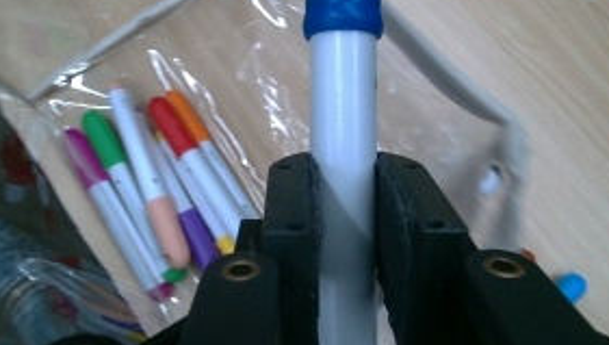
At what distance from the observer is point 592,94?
0.353m

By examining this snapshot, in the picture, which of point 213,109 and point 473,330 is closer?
point 473,330

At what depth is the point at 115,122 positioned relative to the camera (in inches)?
13.19

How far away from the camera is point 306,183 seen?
0.313 ft

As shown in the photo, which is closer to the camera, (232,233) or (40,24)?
(232,233)

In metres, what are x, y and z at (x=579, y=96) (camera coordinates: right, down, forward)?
(0.207, -0.057, 0.353)

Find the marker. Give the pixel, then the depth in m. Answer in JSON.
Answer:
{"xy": [345, 103], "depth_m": 0.114}

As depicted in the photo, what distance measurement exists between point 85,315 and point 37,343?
0.121 ft

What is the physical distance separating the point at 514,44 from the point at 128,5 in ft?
0.986

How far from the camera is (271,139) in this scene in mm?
340

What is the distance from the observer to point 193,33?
14.04 inches

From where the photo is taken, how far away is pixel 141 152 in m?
0.318

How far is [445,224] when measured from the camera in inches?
3.11

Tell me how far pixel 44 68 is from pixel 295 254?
1.133ft

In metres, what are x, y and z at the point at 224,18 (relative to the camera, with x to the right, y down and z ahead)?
(-0.062, -0.119, 0.360)

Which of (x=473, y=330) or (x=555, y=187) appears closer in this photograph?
(x=473, y=330)

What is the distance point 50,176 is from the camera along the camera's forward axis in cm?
33.2

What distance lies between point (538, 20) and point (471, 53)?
6.2cm
